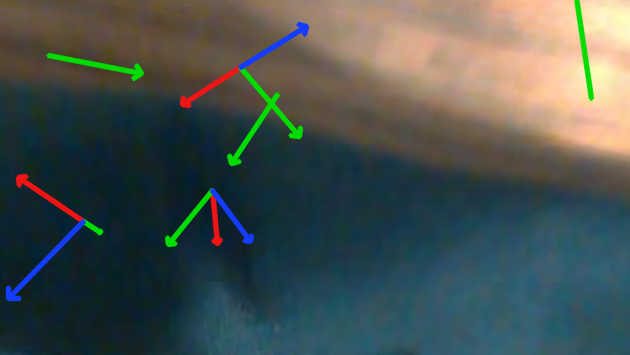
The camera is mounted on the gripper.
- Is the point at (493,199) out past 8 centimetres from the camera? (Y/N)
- Y
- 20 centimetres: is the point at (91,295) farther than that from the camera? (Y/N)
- N
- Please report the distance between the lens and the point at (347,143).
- Roughly 14.8 centimetres from the viewpoint.
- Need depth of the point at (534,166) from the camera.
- 16.2 centimetres from the camera.
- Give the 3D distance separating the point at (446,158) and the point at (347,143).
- Around 2.3 centimetres, point to point.
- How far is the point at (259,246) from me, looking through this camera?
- Roughly 14.6 centimetres from the viewpoint.
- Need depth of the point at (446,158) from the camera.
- Its depth is about 15.5 centimetres.
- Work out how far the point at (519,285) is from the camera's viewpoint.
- Looks like 16.4 centimetres.
